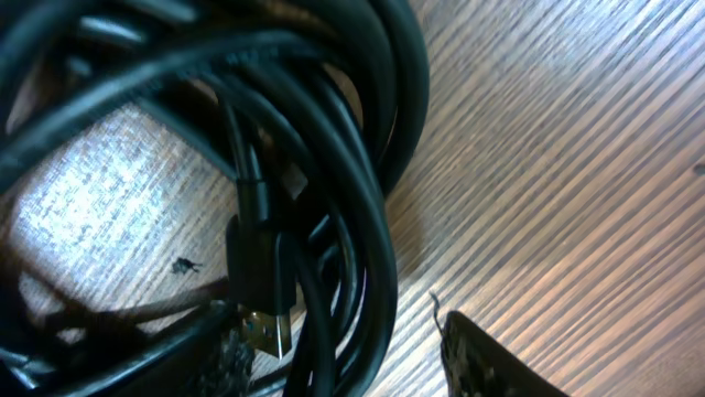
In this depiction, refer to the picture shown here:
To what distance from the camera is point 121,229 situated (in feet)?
0.271

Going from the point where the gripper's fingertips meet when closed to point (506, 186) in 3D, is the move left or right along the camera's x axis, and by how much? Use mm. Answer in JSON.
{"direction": "right", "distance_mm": 45}

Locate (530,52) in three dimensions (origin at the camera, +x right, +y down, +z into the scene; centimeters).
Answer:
(4.3, -3.5, 8.5)

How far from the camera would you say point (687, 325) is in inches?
6.32

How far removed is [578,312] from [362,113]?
121 mm

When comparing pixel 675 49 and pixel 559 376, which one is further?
pixel 559 376

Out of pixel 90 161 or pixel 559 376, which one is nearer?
pixel 90 161

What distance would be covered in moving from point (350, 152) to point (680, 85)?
0.100 m

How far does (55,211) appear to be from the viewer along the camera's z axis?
78 mm

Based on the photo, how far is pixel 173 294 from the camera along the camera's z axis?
0.094 metres

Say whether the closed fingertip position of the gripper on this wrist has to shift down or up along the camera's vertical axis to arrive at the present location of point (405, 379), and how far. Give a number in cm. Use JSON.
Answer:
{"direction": "down", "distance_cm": 3.3}

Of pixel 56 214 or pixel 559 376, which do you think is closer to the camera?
pixel 56 214

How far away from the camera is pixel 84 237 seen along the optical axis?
82mm

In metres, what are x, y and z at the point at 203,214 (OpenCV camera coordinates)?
(-0.036, 0.004, 0.086)

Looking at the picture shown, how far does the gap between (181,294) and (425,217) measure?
6.9cm

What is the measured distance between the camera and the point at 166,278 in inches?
3.59

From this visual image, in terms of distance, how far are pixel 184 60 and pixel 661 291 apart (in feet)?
0.608

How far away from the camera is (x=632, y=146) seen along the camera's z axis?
106 mm

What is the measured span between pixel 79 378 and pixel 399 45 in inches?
4.33

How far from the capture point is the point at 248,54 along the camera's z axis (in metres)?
0.059

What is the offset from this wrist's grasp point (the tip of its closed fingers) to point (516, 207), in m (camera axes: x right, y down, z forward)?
(0.050, -0.031, 0.011)

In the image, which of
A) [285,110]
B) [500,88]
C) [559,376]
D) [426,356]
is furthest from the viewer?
[559,376]

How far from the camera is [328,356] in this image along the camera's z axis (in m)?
0.084

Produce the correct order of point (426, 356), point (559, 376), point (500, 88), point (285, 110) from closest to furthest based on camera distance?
point (285, 110)
point (500, 88)
point (426, 356)
point (559, 376)

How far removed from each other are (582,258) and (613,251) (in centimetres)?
1.3

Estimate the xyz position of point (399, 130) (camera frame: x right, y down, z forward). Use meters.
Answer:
(0.010, -0.015, 0.080)

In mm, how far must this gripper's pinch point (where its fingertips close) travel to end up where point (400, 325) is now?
29
